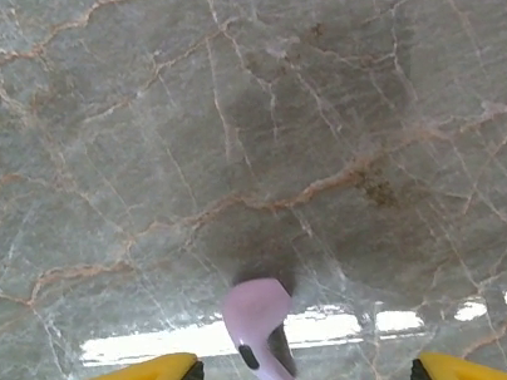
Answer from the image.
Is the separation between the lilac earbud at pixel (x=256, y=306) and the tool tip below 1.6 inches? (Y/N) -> Y
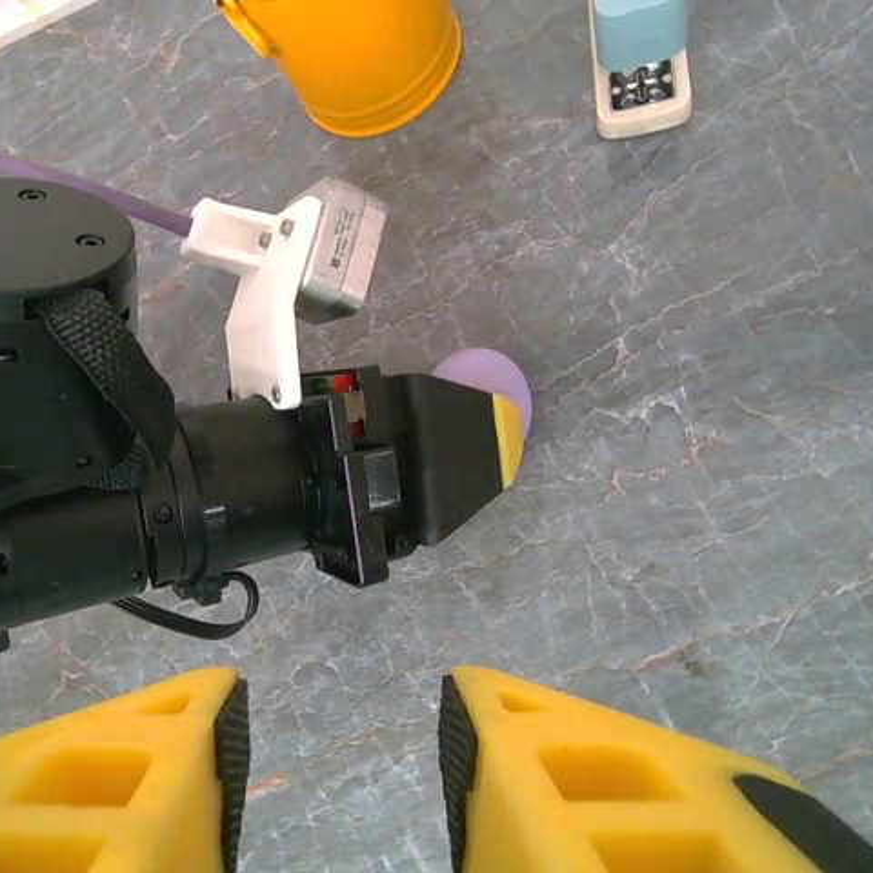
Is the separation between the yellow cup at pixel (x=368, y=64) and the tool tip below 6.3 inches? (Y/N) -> N
